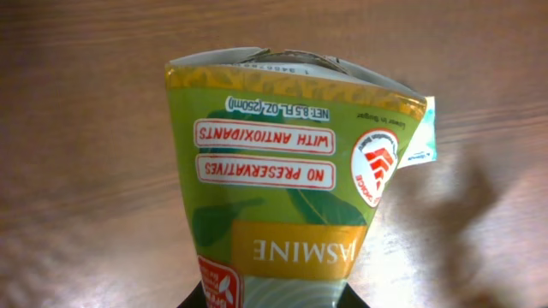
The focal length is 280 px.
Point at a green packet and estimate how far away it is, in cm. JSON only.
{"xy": [295, 124], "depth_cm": 6.3}
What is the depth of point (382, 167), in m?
0.070
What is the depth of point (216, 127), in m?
0.061
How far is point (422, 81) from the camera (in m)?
0.329
